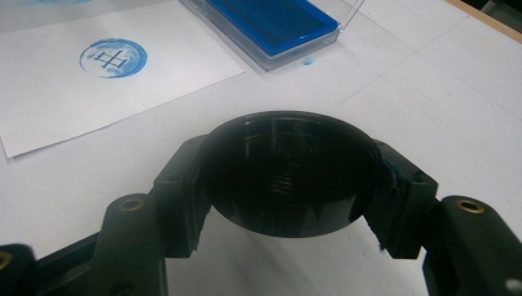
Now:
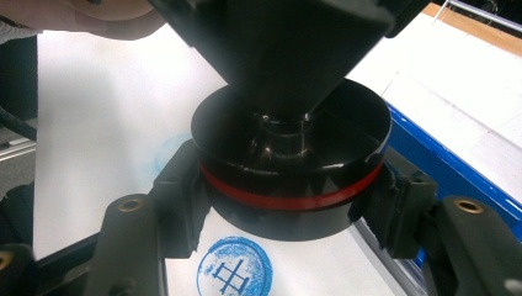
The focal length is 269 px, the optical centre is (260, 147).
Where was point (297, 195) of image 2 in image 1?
moved
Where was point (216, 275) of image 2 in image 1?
[97, 59]
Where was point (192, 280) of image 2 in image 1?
[75, 61]
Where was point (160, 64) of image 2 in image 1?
out of view
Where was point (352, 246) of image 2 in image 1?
[213, 44]
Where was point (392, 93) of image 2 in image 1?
out of view
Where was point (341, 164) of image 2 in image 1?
moved
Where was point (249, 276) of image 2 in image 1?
[127, 59]
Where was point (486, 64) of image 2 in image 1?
out of view
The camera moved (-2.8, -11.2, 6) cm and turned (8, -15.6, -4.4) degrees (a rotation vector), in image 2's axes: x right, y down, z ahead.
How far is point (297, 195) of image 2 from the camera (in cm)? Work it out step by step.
Match in image 1: it moved, so can't triangulate
Depth ≈ 6.7 cm
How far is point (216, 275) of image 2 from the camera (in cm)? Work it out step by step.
Match in image 1: (97, 59)
Lens distortion: small
Corrected for the turn = (97, 59) rotated by (-8, 15.6, 4.4) degrees = (193, 98)
Shift in y = 98 - 275 = -177 px
Pixels from centre = 98 - 147 = -49 px
Depth = (focal length · move down - pixels from centre · move ahead) / shift = (269 · (-11.2) - (-49) · 6) / (-177) = (-3012.8 - (-294)) / (-177) = -2718.8 / (-177) = 15.4 cm
